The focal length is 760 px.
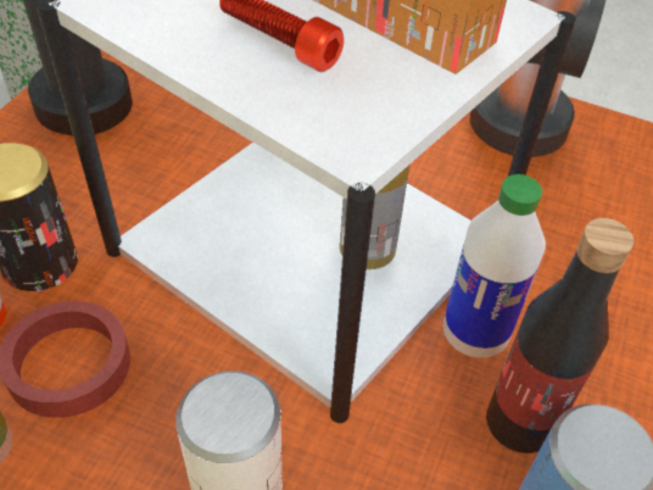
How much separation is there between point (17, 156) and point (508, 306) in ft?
1.358

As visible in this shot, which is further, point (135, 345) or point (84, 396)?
point (135, 345)

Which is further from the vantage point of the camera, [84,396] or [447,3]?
[84,396]

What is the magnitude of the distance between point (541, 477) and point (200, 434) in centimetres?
23.2

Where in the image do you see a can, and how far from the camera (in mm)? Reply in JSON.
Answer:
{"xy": [232, 449], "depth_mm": 472}

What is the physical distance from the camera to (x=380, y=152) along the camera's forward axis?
456 millimetres

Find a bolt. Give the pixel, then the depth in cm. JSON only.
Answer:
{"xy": [286, 28], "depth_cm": 49.9}

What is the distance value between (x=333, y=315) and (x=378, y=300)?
0.146ft

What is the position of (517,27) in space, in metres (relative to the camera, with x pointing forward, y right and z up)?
(0.552, 0.139, 0.158)

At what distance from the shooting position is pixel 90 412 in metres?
0.621

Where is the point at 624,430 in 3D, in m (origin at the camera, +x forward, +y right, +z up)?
(0.500, 0.201, -0.126)

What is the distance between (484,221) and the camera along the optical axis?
1.901 ft

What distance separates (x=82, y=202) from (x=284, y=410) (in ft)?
1.009

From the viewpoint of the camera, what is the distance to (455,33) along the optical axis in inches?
19.31

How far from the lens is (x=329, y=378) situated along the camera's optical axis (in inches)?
24.96

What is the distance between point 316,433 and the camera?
0.614 meters

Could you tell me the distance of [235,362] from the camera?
65.6 centimetres

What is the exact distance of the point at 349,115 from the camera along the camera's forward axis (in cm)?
47.8
